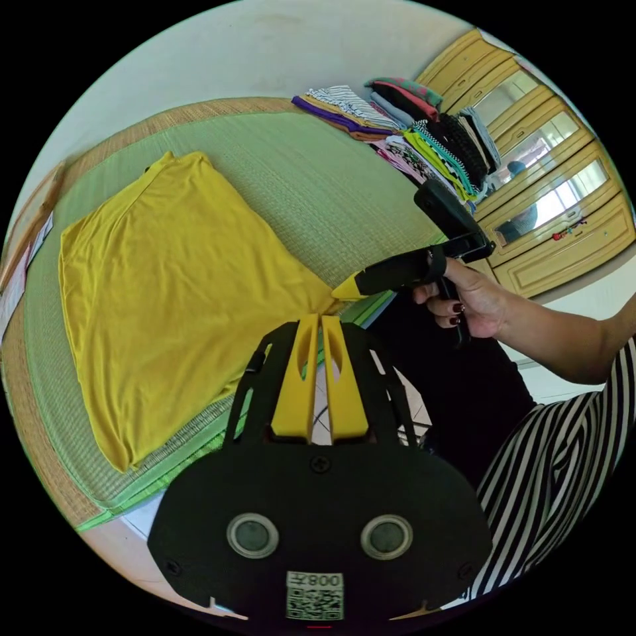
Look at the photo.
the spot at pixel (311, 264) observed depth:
28.2 cm.
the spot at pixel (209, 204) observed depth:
24.1 cm.
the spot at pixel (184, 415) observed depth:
15.8 cm.
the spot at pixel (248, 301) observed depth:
22.6 cm.
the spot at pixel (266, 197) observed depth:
29.0 cm.
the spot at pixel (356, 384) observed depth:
7.9 cm.
